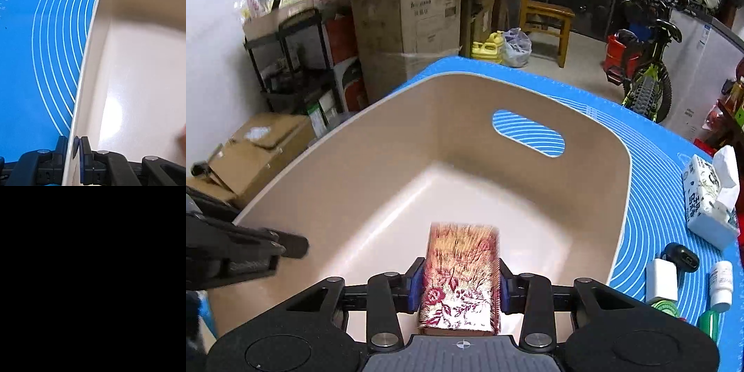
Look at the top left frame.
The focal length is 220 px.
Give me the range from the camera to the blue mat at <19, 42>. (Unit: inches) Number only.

10.7

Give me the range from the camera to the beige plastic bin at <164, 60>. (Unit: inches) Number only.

10.9

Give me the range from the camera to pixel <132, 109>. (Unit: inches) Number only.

9.6

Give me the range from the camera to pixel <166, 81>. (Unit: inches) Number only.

10.4

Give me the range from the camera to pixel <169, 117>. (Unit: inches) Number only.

9.7

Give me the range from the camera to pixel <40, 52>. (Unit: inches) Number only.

10.6

